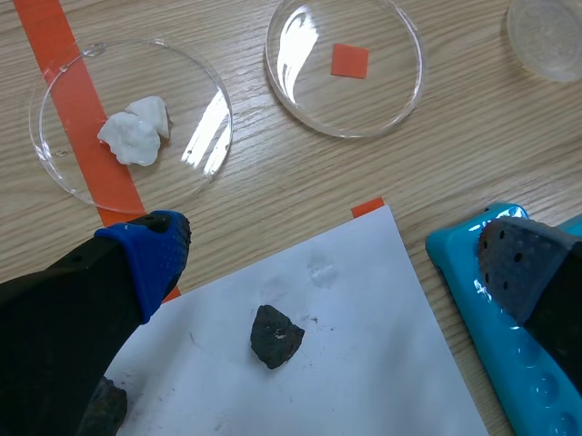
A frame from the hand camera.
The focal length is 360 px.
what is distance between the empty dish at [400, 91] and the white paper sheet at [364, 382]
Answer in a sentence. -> The segment joining the empty dish at [400, 91] and the white paper sheet at [364, 382] has a length of 6.6 inches.
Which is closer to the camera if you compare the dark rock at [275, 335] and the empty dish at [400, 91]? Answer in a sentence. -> For the dark rock at [275, 335] versus the empty dish at [400, 91], closer to the camera is the dark rock.
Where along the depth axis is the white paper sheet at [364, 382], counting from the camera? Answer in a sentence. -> The depth of the white paper sheet at [364, 382] is 7.3 inches.
